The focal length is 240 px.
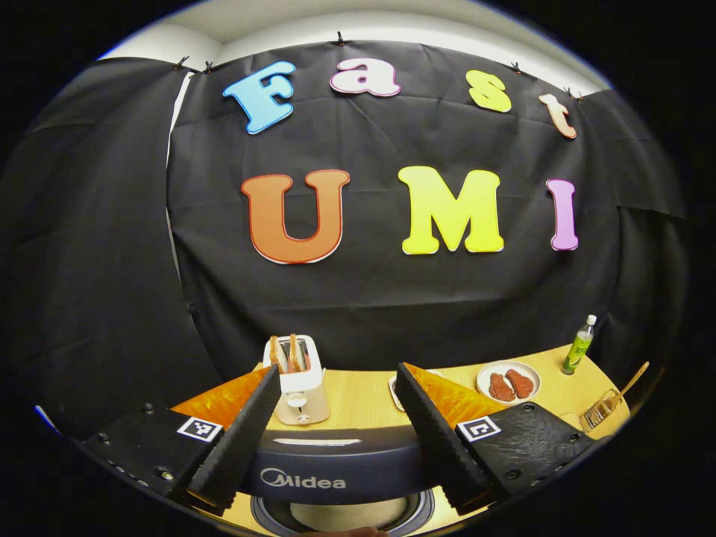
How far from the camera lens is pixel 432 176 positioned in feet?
1.97

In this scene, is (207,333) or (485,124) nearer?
(485,124)

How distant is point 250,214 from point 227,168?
7.47 inches

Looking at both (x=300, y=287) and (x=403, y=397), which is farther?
(x=300, y=287)

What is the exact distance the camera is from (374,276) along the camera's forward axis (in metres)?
0.64

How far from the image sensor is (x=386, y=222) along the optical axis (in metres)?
0.62

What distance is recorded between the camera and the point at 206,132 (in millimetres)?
540

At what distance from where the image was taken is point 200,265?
0.63 meters

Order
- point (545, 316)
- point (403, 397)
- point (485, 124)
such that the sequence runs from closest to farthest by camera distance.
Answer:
point (403, 397)
point (485, 124)
point (545, 316)

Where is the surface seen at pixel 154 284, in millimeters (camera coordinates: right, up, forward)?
(-612, -54, 524)

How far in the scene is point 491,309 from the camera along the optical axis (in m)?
0.67

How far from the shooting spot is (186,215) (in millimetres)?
583

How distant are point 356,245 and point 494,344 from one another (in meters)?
0.61

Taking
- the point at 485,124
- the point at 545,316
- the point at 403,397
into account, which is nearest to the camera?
the point at 403,397

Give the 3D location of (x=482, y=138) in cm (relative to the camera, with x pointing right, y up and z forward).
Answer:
(39.2, 45.3, 55.6)

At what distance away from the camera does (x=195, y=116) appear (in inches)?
20.13

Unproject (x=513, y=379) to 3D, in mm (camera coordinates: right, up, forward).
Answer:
(424, -334, 473)

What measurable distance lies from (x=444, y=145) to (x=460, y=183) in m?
0.14

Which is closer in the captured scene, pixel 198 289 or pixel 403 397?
pixel 403 397

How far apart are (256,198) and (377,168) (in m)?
0.35

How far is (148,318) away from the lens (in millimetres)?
495

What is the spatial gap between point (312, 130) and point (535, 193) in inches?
28.56

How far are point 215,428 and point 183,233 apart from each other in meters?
0.75
